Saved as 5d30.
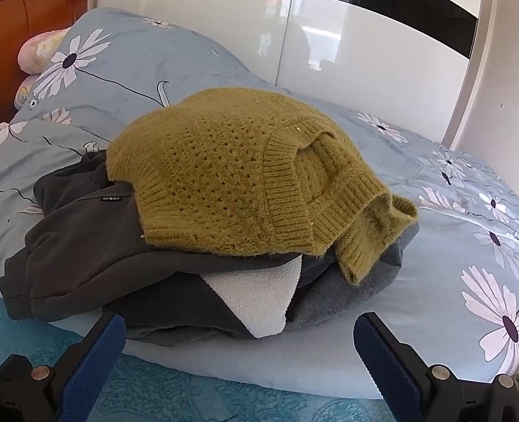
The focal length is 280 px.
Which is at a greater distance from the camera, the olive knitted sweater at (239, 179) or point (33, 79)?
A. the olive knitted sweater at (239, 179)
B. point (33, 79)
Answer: B
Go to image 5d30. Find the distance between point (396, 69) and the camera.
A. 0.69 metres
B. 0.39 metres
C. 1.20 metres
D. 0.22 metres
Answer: C
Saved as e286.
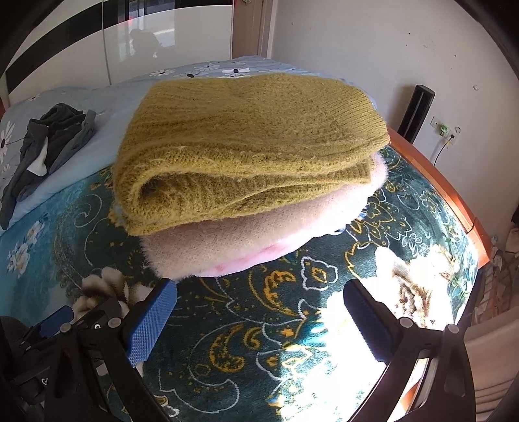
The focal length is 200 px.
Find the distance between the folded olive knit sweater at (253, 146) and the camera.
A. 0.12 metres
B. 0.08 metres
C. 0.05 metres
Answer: A
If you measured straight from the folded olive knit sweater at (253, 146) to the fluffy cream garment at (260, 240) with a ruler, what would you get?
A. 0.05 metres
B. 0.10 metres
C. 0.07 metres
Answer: B
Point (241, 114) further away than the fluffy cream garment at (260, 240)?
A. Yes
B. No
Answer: B
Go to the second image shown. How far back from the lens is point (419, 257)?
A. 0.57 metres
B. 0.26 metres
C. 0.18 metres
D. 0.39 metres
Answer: B
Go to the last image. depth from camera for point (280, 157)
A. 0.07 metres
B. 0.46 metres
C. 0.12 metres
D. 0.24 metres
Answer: C
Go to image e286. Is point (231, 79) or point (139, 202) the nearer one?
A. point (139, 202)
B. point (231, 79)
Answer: A
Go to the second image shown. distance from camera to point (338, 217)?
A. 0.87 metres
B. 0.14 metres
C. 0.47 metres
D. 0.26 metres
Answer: D
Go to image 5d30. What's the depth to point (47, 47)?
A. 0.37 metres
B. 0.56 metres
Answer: B
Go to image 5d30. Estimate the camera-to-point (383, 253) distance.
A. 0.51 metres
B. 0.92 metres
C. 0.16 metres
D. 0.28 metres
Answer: D
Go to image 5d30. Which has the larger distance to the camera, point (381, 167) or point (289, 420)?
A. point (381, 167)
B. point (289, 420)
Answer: A
